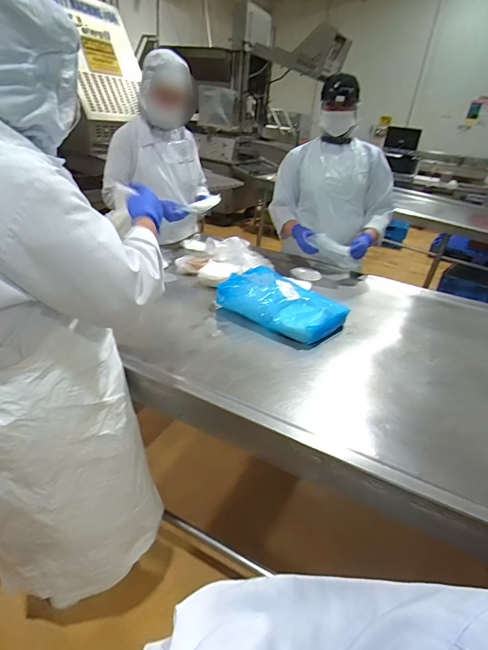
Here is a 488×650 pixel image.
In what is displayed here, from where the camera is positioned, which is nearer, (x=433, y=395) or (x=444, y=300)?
(x=433, y=395)

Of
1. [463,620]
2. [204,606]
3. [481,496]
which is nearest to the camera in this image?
[463,620]

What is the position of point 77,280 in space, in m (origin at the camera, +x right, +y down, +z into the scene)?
(-0.273, -0.073, 0.620)

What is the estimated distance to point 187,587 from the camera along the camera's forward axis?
3.975 ft

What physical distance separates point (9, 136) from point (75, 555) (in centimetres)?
92.0

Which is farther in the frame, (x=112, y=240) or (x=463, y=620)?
(x=112, y=240)

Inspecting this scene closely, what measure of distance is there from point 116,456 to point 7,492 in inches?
8.56

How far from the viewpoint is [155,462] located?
186.2 cm

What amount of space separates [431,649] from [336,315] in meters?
1.021

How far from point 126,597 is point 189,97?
1839mm

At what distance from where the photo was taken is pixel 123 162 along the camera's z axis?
5.190 feet

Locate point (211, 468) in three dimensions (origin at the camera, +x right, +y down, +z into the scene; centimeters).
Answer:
(-16.0, 70.9, 186.2)

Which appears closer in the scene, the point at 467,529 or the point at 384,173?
the point at 467,529

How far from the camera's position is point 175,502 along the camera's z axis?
186.8cm

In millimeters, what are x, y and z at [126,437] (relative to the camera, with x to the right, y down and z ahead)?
(-273, 261, 874)

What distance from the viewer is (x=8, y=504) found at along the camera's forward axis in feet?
2.605

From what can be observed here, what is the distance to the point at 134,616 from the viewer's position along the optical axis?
112.6 cm

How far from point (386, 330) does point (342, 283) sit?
15.98 inches

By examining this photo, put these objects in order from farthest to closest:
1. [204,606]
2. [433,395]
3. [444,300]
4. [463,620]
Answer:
[444,300], [433,395], [204,606], [463,620]

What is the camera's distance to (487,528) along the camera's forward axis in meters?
0.651

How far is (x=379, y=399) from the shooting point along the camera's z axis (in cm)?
92.3

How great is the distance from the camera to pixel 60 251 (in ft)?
1.948

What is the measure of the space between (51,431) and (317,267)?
1.259m
